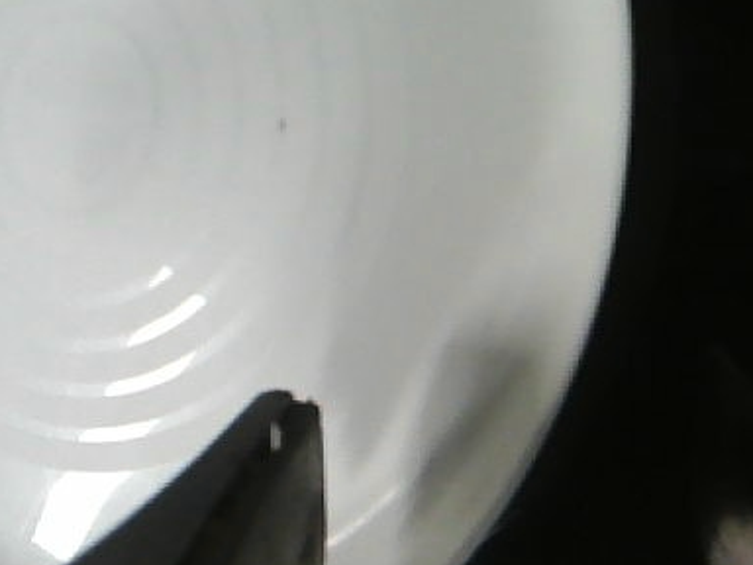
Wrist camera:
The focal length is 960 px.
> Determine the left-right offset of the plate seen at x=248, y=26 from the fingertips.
Left by 1.6in
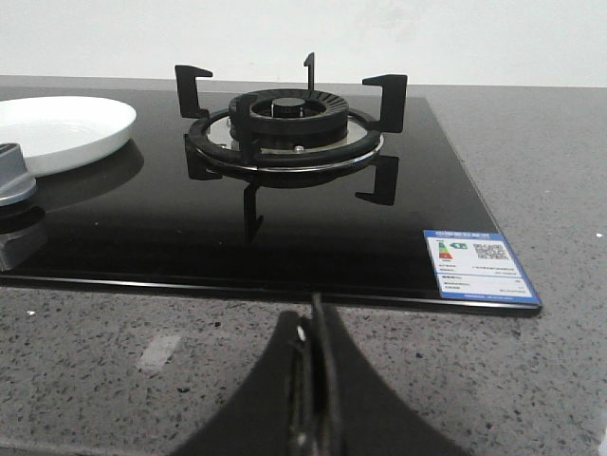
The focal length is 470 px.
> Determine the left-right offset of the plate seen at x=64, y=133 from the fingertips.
Left by 9.0in
